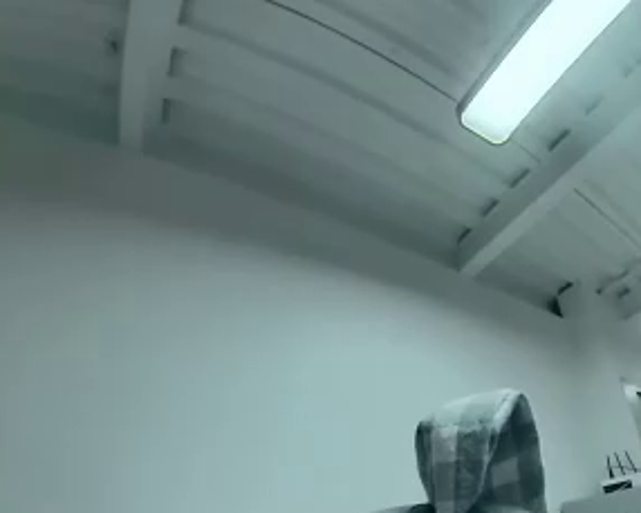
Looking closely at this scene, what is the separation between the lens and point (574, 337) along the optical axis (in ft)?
5.570

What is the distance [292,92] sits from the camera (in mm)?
1390

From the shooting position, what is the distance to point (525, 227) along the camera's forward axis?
1.429 meters

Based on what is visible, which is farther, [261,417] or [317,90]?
[317,90]

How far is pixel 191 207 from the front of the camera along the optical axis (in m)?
1.384

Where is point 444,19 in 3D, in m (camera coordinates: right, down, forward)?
(0.381, -0.875, 1.076)

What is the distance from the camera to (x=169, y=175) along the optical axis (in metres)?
1.452

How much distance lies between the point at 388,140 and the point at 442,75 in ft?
1.169

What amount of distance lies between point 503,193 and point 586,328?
3.526 ft

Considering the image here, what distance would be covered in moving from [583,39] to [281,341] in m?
1.284

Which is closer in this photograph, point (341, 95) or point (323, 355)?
point (323, 355)

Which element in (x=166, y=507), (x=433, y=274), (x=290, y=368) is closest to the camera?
(x=166, y=507)

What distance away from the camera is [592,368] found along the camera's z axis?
4.850 ft

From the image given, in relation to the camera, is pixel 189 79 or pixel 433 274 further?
pixel 433 274

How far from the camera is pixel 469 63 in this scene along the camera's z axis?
3.821ft

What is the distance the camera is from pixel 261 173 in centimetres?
166.4

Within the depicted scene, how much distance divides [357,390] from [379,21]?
1.314m

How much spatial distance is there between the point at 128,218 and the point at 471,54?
1376 millimetres

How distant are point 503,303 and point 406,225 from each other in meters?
0.714

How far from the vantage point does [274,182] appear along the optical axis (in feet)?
5.431

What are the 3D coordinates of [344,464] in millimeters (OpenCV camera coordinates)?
(42, 624, 908)

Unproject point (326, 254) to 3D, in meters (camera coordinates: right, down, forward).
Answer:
(0.022, -0.010, 1.471)

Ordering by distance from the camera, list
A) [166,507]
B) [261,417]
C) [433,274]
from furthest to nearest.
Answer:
[433,274]
[261,417]
[166,507]
